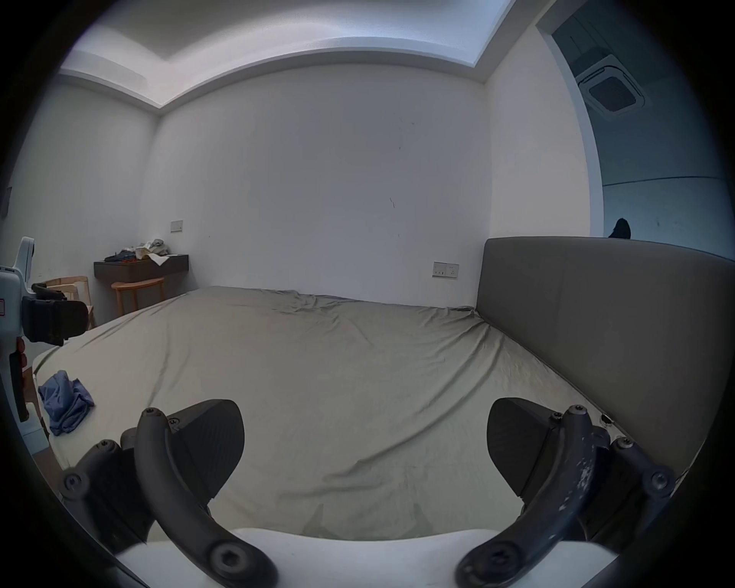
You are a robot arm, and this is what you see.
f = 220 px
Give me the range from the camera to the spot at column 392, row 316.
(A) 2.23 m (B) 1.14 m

B

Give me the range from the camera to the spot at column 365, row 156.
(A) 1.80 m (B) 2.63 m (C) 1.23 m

C

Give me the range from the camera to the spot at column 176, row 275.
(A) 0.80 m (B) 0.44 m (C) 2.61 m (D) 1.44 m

D

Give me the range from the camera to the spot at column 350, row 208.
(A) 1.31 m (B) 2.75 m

A

